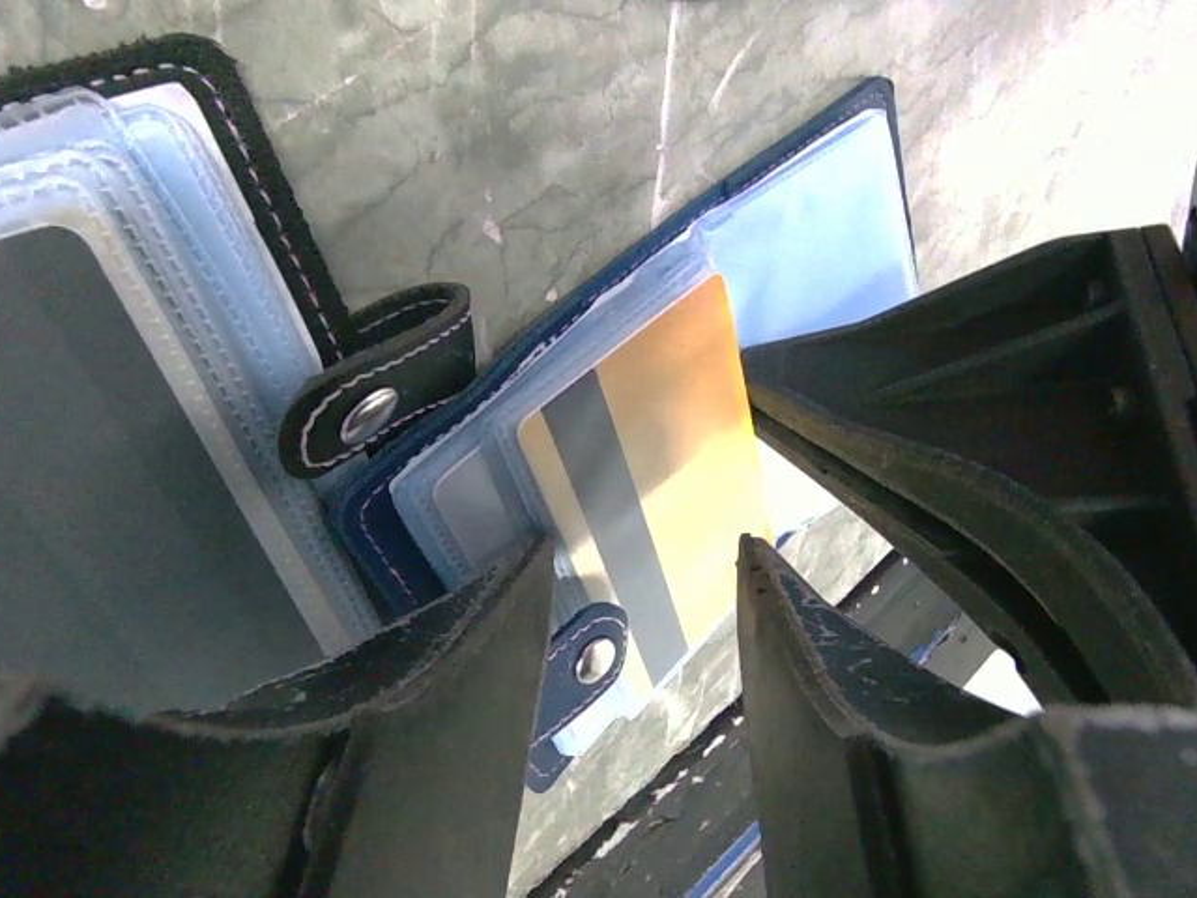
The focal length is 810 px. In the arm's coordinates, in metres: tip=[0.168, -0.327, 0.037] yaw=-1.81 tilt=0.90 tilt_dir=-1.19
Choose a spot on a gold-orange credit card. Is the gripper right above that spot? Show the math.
Gold-orange credit card: pixel (640, 453)
Going straight down, the gripper lands at: (603, 528)
Offset right in the picture ≈ 0.009 m
Offset up in the picture ≈ 0.013 m
Picture right, in the arm's axes = (cos(yaw), sin(yaw)) = (cos(-1.81), sin(-1.81)) = (-0.237, -0.972)
Picture up, in the arm's axes = (-sin(yaw), cos(yaw)) = (0.972, -0.237)
Move = offset right · picture right + offset up · picture up = 0.009 · (-0.237, -0.972) + 0.013 · (0.972, -0.237) = (0.011, -0.012) m
Goal = tip + move = (0.168, -0.327) + (0.011, -0.012) = (0.179, -0.339) m
Length of the move = √(0.011² + (-0.012)²) = 0.016 m
Lined up (within 0.02 m)? 0.016 < 0.02, so yes
